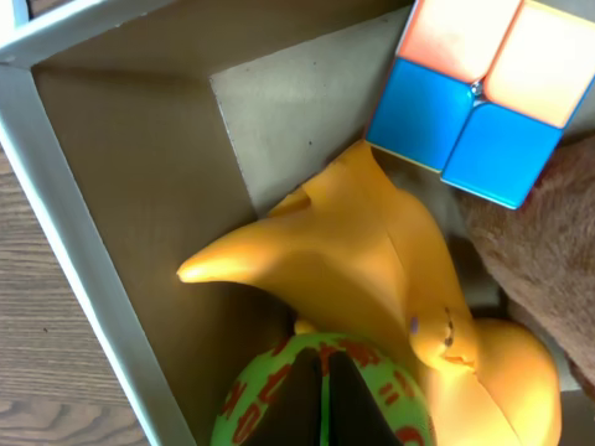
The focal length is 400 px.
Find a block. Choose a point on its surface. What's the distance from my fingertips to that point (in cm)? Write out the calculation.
Where the fingertips would meet: pixel (323, 366), depth: about 9.5 cm
Block: pixel (506, 144), depth: about 10.9 cm
Ahead = object depth - fingertip depth = 10.9 - 9.5 = 1.4 cm
Right of the fingertips: about 5.0 cm
Down from the fingertips: about -5.5 cm
Total distance = sqrt(ahead^2 + right^2 + down^2) = sqrt(1.4^2 + 5.0^2 + (-5.5)^2) = 7.6 cm
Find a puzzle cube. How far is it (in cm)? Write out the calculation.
Location: (506, 50)
Edge pixels: (396, 54), (569, 122)
Size in pixels = sqrt((569 - 396)^2 + (122 - 54)^2) = 186 px
Real size: about 4.9 cm
Depth = focal length * real size / size in pixels = 400 * 4.9 / 186 = 10.5 cm
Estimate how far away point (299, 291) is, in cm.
12.3
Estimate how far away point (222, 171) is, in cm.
16.2
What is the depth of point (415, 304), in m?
0.116
